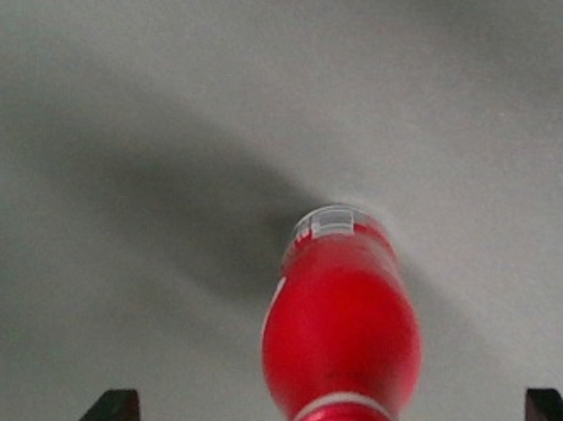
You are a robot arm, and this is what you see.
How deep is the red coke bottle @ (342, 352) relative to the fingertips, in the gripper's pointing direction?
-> 1.6 centimetres
